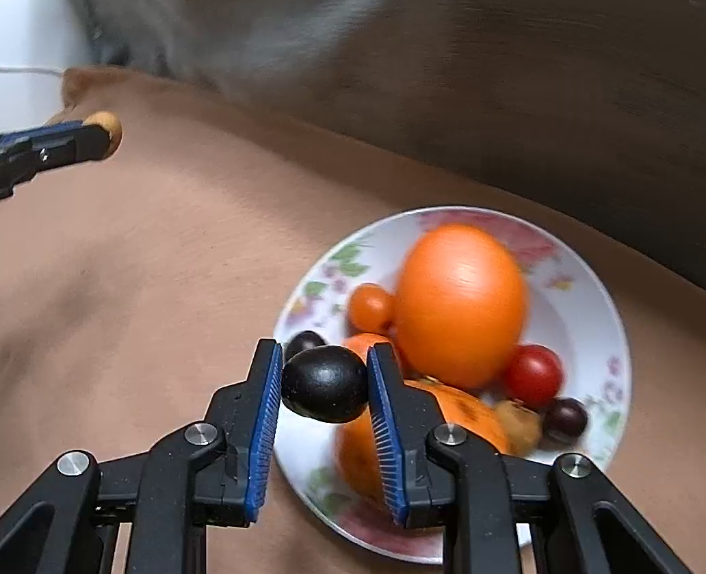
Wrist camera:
[request] Which one is more in the foreground, the point at (x=319, y=16) or the point at (x=278, y=293)? Return JSON.
[reply] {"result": "point at (x=319, y=16)"}
[request] Depth reading at the point at (x=546, y=491)? (Unit: cm) Return JSON.
[reply] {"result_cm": 7.0}
[request] Please identify which of the point at (x=271, y=38) and the point at (x=347, y=518) is nearest the camera. Return JSON.
[reply] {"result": "point at (x=347, y=518)"}
[request] How much distance separates the camera from the point at (x=677, y=170)? (Unit: cm) Return JSON.
[reply] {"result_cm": 14.7}
[request] What depth does the camera see the point at (x=393, y=219) at? (Unit: cm) Return JSON.
[reply] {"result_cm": 22.6}
